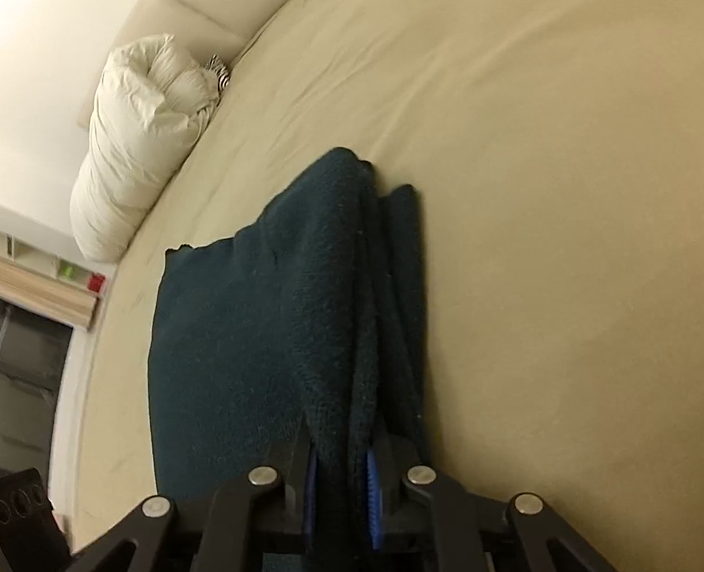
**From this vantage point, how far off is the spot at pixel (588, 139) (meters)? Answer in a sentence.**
The spot at pixel (588, 139) lies at roughly 0.112 meters from the camera.

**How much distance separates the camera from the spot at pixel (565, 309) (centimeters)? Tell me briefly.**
The spot at pixel (565, 309) sits 9.9 centimeters from the camera.

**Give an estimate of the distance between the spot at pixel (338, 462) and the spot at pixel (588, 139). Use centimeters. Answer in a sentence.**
The actual distance between the spot at pixel (338, 462) and the spot at pixel (588, 139) is close to 15.1 centimeters.

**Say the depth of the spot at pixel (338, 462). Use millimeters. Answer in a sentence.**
Seen from the camera, the spot at pixel (338, 462) lies at a depth of 97 millimeters.

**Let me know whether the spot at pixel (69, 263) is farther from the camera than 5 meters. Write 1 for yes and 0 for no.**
0

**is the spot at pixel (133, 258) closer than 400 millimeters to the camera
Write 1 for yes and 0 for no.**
0

